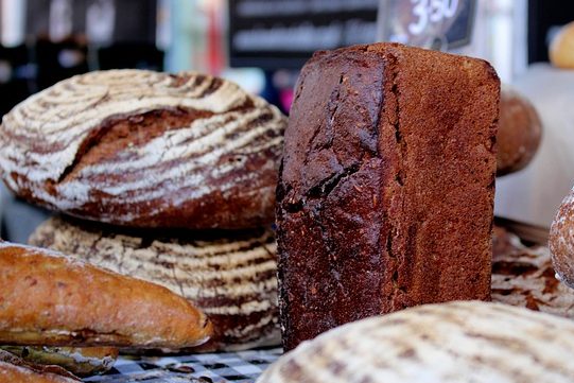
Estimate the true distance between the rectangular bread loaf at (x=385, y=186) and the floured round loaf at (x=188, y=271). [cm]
28.5 cm
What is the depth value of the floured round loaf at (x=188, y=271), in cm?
112.5 cm
